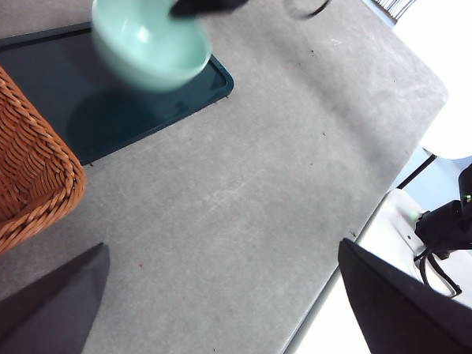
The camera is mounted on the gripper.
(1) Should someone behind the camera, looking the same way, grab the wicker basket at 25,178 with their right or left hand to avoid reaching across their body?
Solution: left
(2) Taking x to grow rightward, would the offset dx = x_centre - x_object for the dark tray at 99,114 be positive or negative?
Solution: positive
